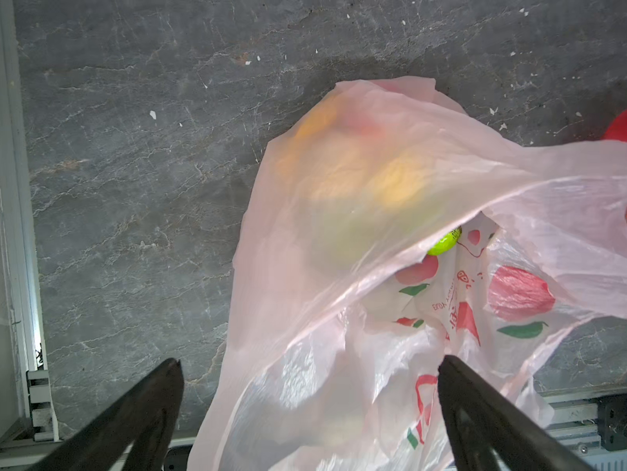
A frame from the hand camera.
viewer distance to point x=501, y=285 (meters):
0.248
point x=57, y=178 observed depth (meters):
0.311
depth of point x=174, y=176 (meters):
0.322
point x=350, y=30 depth (from camera) (meters):
0.324
